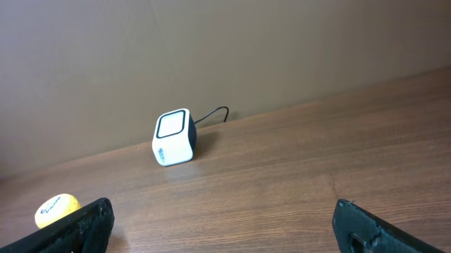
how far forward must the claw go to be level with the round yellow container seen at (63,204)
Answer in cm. Approximately 18.6 cm.
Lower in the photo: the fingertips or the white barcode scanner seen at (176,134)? The fingertips.
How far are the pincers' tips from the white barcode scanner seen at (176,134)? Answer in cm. Approximately 42.9 cm.
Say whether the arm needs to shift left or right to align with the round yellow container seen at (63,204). Left.
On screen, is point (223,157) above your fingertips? Yes.
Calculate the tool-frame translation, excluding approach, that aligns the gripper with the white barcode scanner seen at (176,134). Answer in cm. Left: 10.7 cm and down: 15.9 cm.
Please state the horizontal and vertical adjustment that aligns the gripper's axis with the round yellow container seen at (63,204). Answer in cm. Left: 24.1 cm and down: 17.7 cm.
